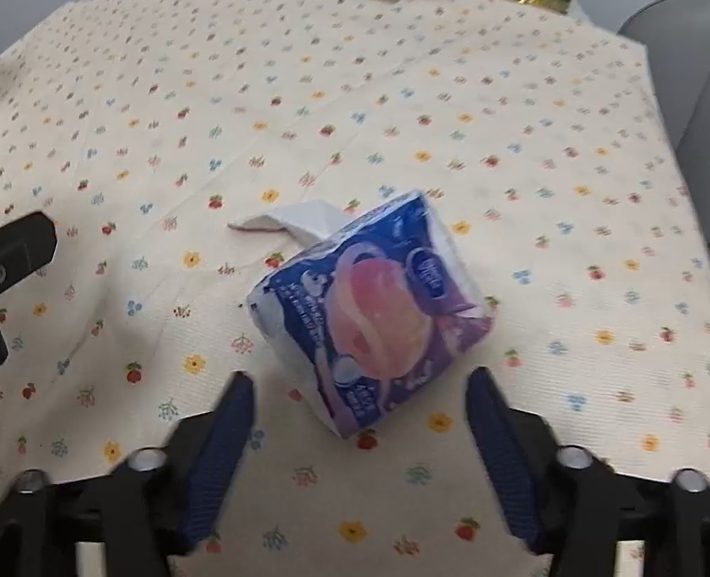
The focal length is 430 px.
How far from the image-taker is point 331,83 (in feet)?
0.808

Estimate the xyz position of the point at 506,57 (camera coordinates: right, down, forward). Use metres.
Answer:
(0.115, -0.173, 0.276)

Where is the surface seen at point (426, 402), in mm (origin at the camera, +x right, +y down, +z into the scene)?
(25, 40, 145)

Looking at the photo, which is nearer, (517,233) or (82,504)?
(82,504)

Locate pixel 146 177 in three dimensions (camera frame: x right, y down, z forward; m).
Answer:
(-0.110, -0.057, 0.201)

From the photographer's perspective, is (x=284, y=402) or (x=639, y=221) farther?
(x=639, y=221)

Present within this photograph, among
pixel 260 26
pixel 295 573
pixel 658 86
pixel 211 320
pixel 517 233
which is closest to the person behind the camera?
pixel 295 573

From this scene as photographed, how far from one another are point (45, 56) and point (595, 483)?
1.671 ft

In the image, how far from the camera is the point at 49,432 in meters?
0.130

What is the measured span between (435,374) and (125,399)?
0.371 ft

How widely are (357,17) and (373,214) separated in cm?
25.4

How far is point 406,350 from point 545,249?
0.093m

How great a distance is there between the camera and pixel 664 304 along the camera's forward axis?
0.167 m

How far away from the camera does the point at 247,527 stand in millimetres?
121

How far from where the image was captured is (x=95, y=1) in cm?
38.0

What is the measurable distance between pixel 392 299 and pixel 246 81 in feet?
0.646

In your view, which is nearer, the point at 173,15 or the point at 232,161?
the point at 232,161

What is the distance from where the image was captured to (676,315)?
0.164 m

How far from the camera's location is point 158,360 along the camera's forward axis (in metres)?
0.150

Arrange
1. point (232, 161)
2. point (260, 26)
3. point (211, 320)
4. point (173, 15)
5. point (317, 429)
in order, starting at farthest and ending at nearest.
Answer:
1. point (173, 15)
2. point (260, 26)
3. point (232, 161)
4. point (211, 320)
5. point (317, 429)

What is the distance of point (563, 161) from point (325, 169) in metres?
0.134

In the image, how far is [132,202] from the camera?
19.2 cm

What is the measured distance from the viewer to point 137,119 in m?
0.229
